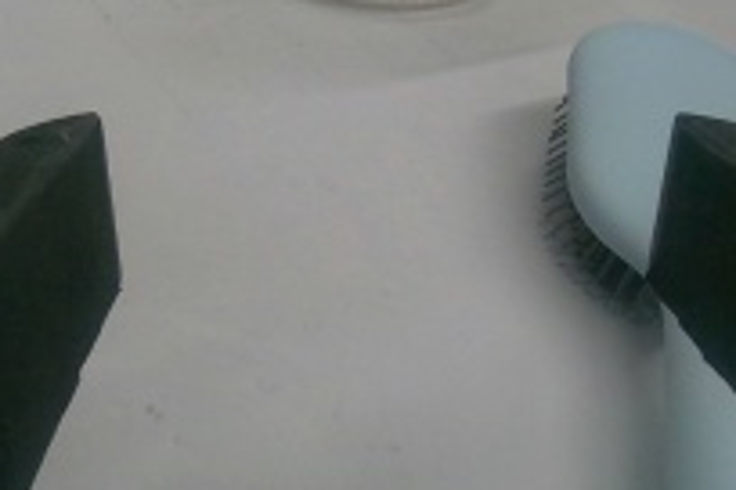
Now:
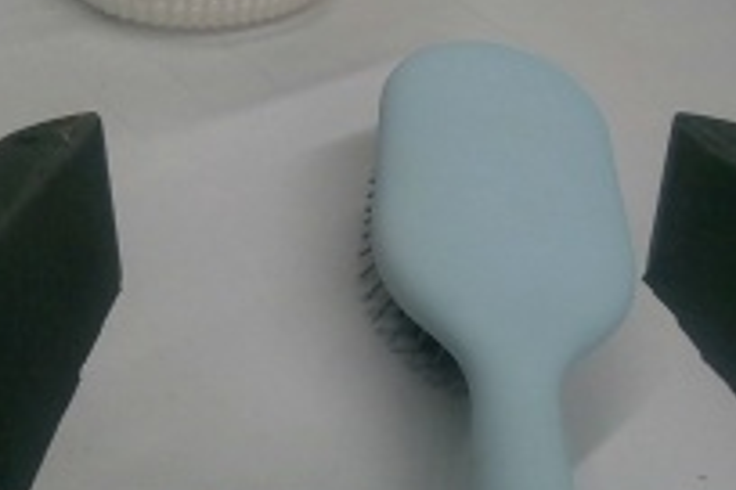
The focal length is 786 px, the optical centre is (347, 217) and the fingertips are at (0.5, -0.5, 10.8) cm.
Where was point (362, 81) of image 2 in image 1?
[530, 60]
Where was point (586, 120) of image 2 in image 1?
out of view
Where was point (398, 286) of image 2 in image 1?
[600, 223]
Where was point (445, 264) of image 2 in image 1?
[643, 201]
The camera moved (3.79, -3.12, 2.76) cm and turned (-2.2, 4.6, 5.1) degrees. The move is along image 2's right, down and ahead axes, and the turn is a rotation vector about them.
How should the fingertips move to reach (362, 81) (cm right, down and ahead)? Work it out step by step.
In image 1: (530, 60)
Lens distortion: small
Without the rotation = (530, 60) rotated by (2.2, -4.6, -5.1) degrees = (450, 18)
Shift in x = 450 - 362 = 88 px
Pixels from centre = 450 - 347 = 103 px
Depth = (focal length * move right - pixels from centre * move ahead) / shift = (786 * 3.79 - 103 * 2.76) / 88 = (2978.94 - 284.28) / 88 = 2694.66 / 88 = 30.6 cm
Right of the camera = (x - centre x) * depth / focal length = (362 - 347) * 30.6 / 786 = 0.6 cm
Down from the camera = (y - centre y) * depth / focal length = (81 - 217) * 30.6 / 786 = -5.3 cm
From the fingertips = (right, down, depth) - fingertips = (0.6, -5.3, 30.6) - (0.5, -0.5, 10.8) = (0.1, -4.8, 19.8) cm
Would the fingertips close on that exact spot? no
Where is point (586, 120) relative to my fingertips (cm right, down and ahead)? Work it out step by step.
In image 1: out of view, so can't triangulate
Depth by eye ~ 23.9 cm
Right of the camera = (x - centre x) * depth / focal length = (586 - 347) * 23.9 / 786 = 7.3 cm
Down from the camera = (y - centre y) * depth / focal length = (120 - 217) * 23.9 / 786 = -2.9 cm
From the fingertips = (right, down, depth) - fingertips = (7.3, -2.9, 23.9) - (0.5, -0.5, 10.8) = (6.8, -2.4, 13.1) cm
Would the fingertips close on that exact spot? no
